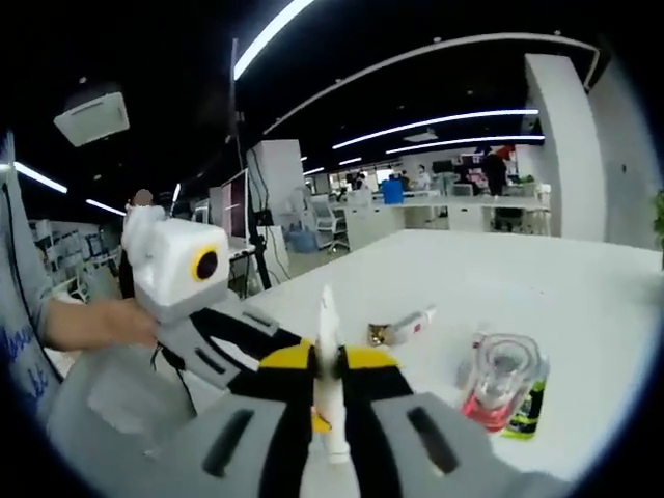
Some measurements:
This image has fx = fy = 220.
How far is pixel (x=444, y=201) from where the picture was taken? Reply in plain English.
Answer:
Its depth is about 2.42 meters.
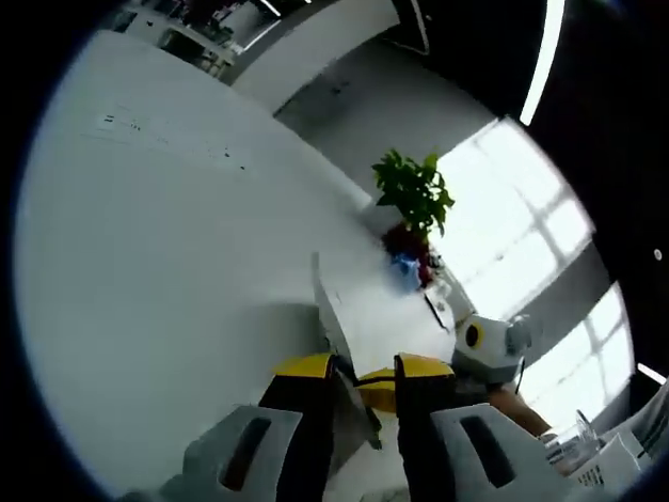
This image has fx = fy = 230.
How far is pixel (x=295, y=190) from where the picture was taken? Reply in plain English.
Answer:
Its depth is about 0.43 meters.
